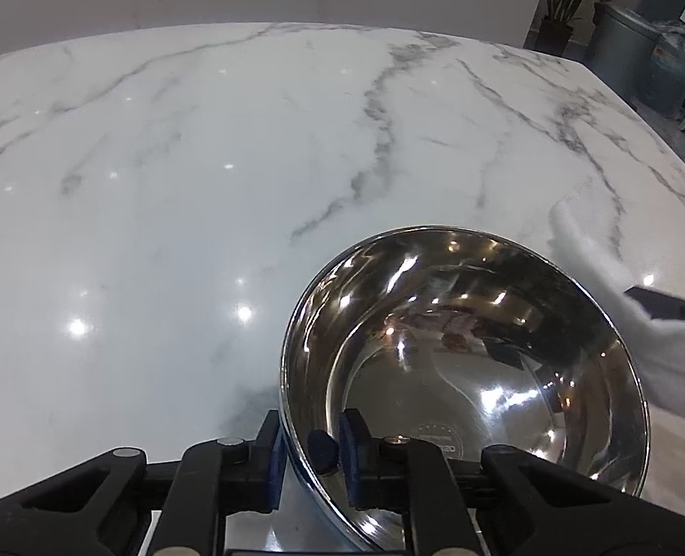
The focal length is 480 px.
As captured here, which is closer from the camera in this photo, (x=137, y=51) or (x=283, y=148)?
(x=283, y=148)

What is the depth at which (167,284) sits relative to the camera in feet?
0.76

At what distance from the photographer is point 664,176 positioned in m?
0.43

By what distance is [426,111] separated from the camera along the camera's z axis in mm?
393

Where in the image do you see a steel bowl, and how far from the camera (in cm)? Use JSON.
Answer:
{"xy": [467, 369], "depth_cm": 17.6}

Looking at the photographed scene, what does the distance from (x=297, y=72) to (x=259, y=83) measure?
4.2 centimetres

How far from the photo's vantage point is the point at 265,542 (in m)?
0.16

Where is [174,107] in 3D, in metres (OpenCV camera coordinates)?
(-0.129, -0.135, 0.341)

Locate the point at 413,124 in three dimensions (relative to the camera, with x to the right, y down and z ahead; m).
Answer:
(0.059, -0.126, 0.374)

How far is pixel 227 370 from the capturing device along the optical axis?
206mm

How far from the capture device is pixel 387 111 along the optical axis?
0.38m

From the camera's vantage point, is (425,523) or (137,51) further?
(137,51)

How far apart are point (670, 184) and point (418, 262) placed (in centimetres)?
42.6

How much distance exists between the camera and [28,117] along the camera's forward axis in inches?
12.39

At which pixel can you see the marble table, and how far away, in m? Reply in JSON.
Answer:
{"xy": [116, 202], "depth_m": 0.263}

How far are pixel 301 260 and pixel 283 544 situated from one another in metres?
0.15

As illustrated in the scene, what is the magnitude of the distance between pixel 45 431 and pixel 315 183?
0.21m

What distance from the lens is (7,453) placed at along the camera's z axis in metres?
0.16

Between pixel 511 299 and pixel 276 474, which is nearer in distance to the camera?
pixel 276 474
